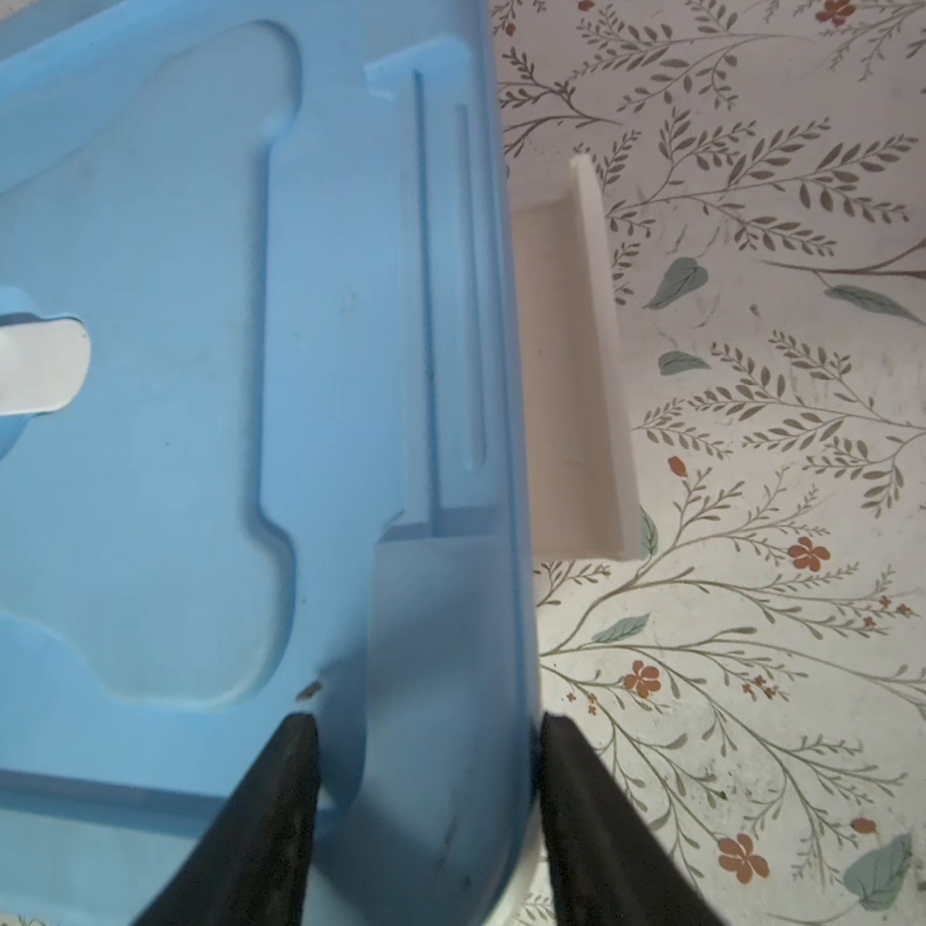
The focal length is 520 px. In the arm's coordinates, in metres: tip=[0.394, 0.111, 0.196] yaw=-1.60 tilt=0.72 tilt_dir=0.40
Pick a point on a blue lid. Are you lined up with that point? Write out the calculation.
Blue lid: pixel (71, 593)
Spot straight below the gripper: (423, 746)
Gap right in the picture ≈ -0.090 m
Gap up in the picture ≈ 0.023 m
Picture right, in the arm's axes = (cos(yaw), sin(yaw)) = (cos(-1.60), sin(-1.60)) = (-0.029, -1.000)
Picture up, in the arm's axes = (-sin(yaw), cos(yaw)) = (1.000, -0.029)
Move = gap right × picture right + gap up × picture up = -0.090 × (-0.029, -1.000) + 0.023 × (1.000, -0.029) = (0.026, 0.089) m
Target = tip + move = (0.394, 0.111) + (0.026, 0.089) = (0.420, 0.200) m
Distance to move = √(0.026² + 0.089²) = 0.093 m
Lined up (within 0.02 m)? 0.093 ≥ 0.02, so no
